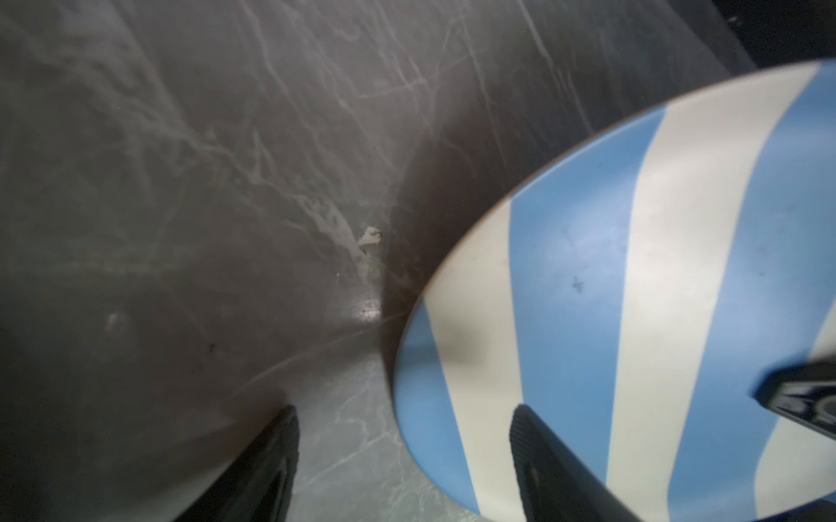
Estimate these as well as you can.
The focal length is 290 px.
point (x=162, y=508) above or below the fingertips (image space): below
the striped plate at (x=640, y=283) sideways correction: 7.7 cm right
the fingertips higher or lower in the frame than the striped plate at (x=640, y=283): lower
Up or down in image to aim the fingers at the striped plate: up
